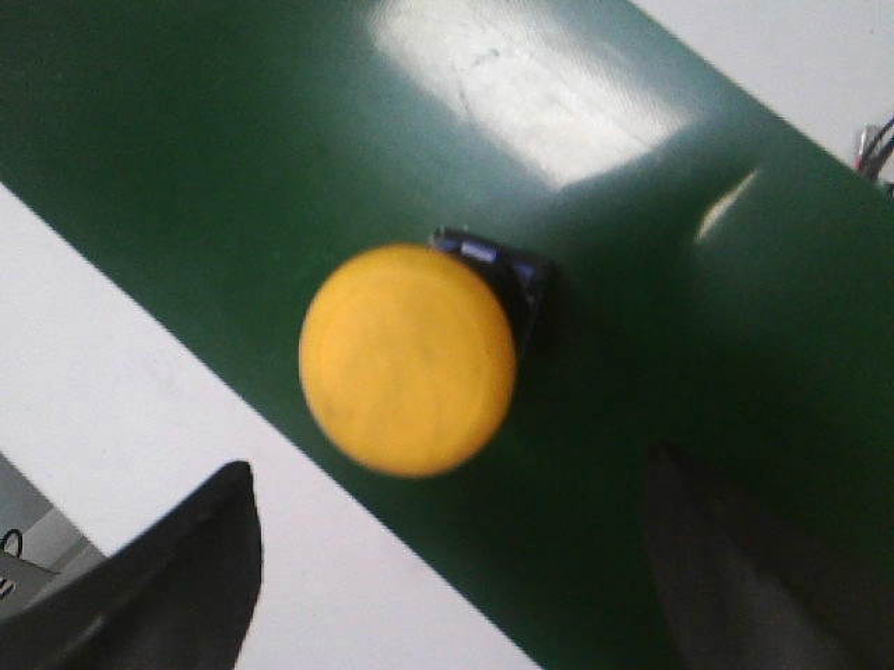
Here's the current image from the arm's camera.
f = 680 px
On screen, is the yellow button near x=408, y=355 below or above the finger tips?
above
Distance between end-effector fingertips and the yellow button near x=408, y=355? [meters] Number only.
0.030
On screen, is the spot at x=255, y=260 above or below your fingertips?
above
